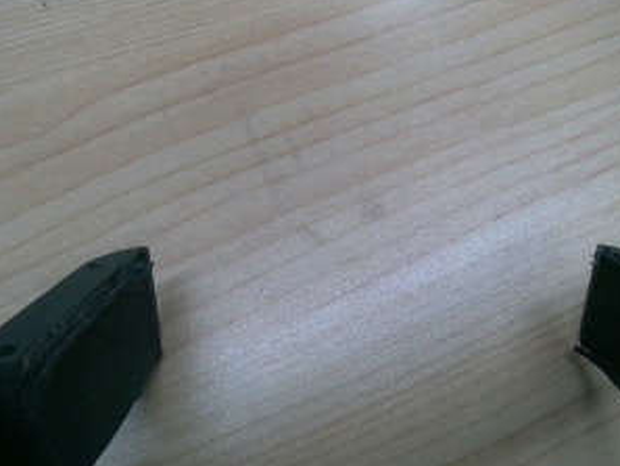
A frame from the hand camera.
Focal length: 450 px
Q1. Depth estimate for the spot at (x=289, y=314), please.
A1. 4.0 inches

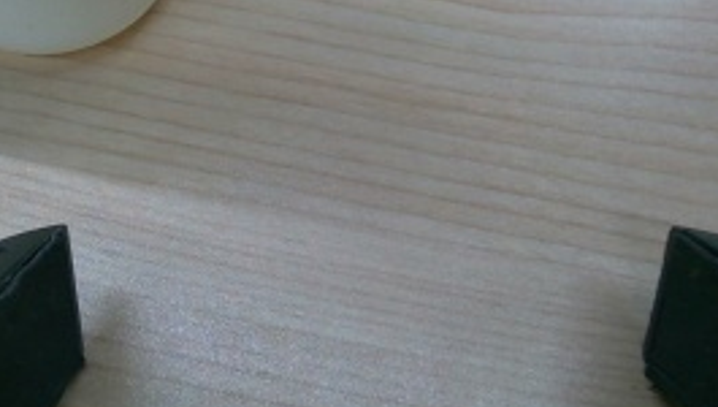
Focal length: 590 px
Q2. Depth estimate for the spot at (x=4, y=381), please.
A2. 2.5 inches

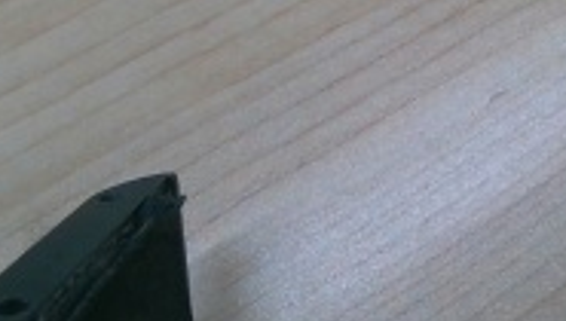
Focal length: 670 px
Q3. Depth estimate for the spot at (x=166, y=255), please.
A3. 3.6 inches

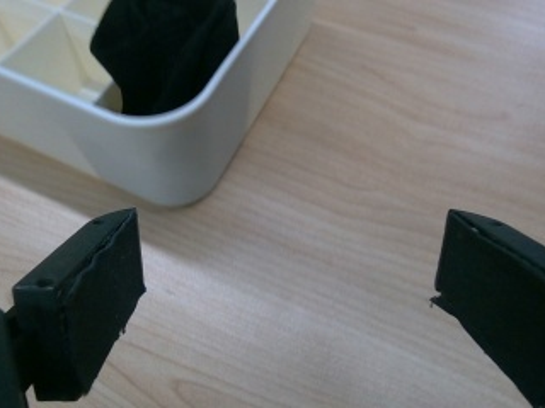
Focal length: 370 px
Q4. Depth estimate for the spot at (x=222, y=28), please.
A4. 5.7 inches

